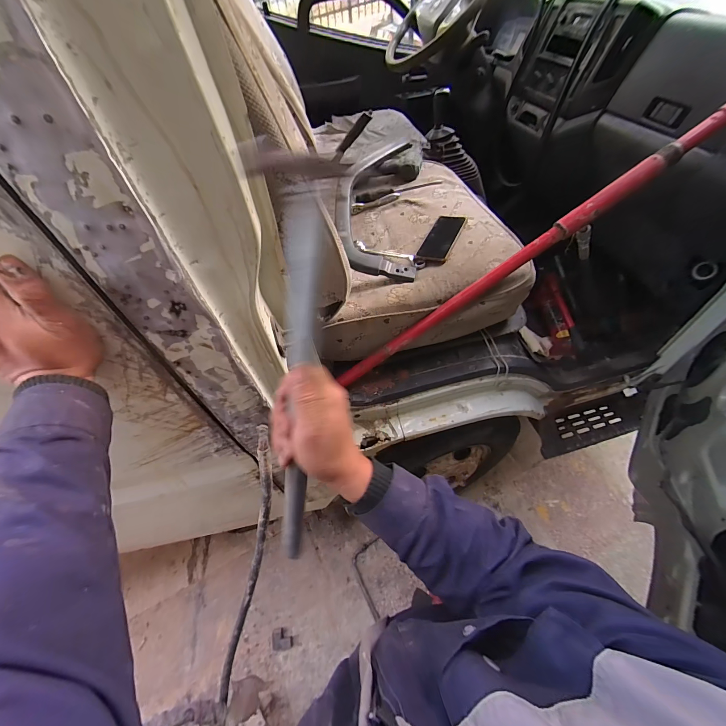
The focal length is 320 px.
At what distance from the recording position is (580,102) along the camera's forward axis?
0.866 meters

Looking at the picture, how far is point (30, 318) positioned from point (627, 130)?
118.9 centimetres

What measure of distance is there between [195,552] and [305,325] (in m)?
1.638

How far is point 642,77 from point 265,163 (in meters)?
1.025

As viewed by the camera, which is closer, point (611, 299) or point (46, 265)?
point (46, 265)

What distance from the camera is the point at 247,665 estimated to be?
122.6 cm

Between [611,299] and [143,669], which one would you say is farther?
[143,669]

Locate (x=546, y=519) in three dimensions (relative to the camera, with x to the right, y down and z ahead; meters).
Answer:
(0.803, 0.685, 1.391)

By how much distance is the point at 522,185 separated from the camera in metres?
1.128

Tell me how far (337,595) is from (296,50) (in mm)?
2295

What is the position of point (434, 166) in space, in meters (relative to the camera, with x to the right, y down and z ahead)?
(0.224, -0.613, 0.992)

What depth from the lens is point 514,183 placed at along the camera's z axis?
45.91 inches

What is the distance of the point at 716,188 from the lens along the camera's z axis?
665 mm

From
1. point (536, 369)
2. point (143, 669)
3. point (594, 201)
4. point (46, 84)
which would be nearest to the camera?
point (46, 84)

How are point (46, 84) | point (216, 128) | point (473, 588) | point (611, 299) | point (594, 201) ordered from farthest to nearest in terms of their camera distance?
1. point (611, 299)
2. point (594, 201)
3. point (473, 588)
4. point (216, 128)
5. point (46, 84)

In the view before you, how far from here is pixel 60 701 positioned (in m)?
0.178

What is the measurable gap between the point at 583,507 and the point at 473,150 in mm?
1563

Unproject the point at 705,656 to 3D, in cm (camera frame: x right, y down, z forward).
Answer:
(22.8, 19.6, 21.2)

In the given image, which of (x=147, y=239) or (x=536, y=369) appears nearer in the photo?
(x=147, y=239)

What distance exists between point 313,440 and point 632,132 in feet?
3.417

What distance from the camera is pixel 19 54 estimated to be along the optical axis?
201 millimetres

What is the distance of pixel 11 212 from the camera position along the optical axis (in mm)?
253

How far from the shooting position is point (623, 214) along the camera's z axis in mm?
942
